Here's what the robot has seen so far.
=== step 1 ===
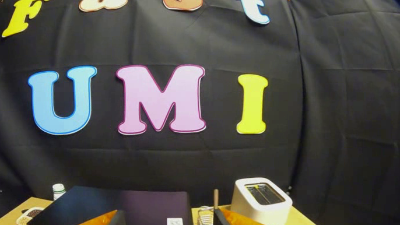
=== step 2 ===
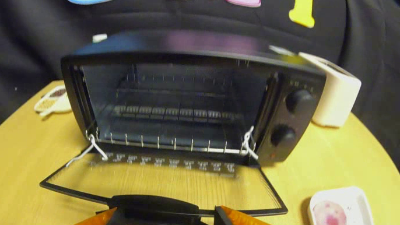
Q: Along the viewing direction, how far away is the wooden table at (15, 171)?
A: Approximately 214 mm.
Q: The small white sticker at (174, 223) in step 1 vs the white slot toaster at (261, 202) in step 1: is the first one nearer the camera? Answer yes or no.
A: Yes.
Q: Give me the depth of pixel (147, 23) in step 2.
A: Approximately 627 mm.
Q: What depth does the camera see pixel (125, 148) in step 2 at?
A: Approximately 268 mm.
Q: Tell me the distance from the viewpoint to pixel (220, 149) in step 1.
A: Approximately 831 mm.
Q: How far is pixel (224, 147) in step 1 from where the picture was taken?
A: Approximately 836 mm.
